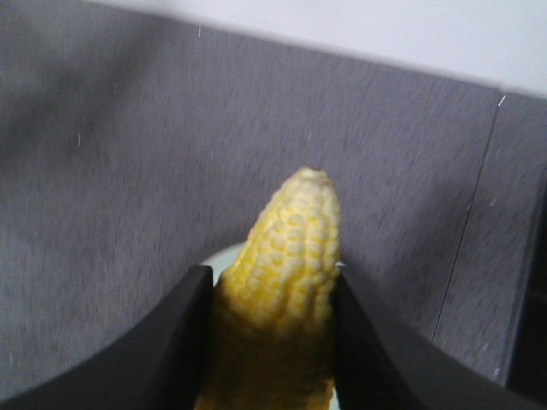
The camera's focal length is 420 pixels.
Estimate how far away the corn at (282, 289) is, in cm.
10.9
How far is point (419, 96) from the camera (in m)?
0.480
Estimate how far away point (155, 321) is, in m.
0.086
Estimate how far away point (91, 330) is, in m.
0.408
